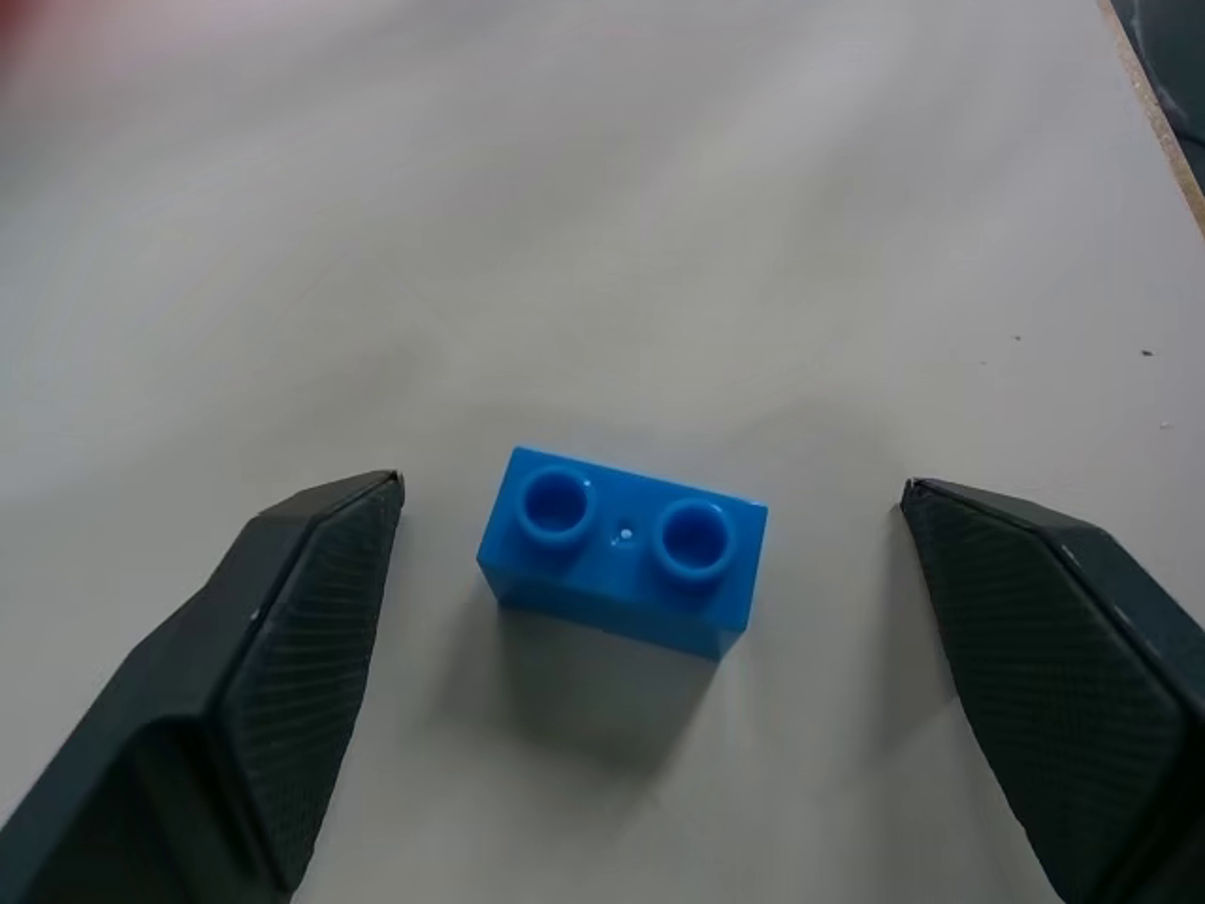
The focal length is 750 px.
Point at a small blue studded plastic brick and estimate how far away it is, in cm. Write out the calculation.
Location: (624, 554)
Edge pixels: (487, 521), (754, 588)
Span in pixels = √((754 - 487)² + (588 - 521)²) = 275 px
Real span ≈ 3.1 cm
Distance from the camera = focal length · real span / span in pixels = 750 · 3.1 / 275 = 8.5 cm
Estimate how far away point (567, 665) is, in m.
0.10
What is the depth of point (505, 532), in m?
0.09
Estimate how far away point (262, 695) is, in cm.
6.2
